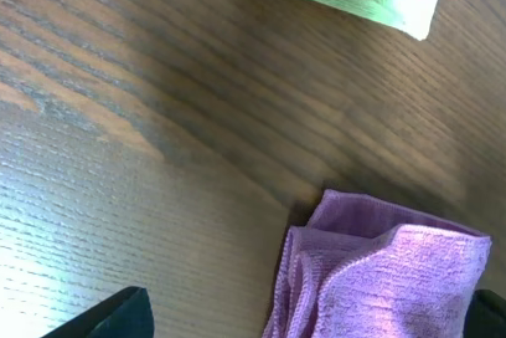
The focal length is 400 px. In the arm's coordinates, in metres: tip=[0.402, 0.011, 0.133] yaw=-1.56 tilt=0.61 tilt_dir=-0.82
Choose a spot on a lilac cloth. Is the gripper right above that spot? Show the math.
Lilac cloth: pixel (382, 264)
Where the gripper would land: (183, 212)
Offset right in the picture ≈ 0.101 m
Offset up in the picture ≈ -0.028 m
Picture right, in the arm's axes = (cos(yaw), sin(yaw)) = (cos(-1.56), sin(-1.56)) = (0.011, -1.000)
Picture up, in the arm's axes = (-sin(yaw), cos(yaw)) = (1.000, 0.011)
Move = offset right × picture right + offset up × picture up = 0.101 × (0.011, -1.000) + (-0.028) × (1.000, 0.011) = (-0.027, -0.101) m
Goal = tip + move = (0.402, 0.011) + (-0.027, -0.101) = (0.375, -0.090) m
Length of the move = √((-0.027)² + (-0.101)²) = 0.105 m
Lined up (within 0.02 m)? 0.105 ≥ 0.02, so no
